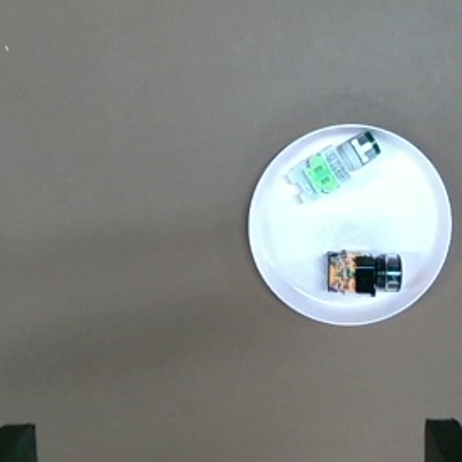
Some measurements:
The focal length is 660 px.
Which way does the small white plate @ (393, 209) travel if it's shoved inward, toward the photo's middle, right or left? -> left
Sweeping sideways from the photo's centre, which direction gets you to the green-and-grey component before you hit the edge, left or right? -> right
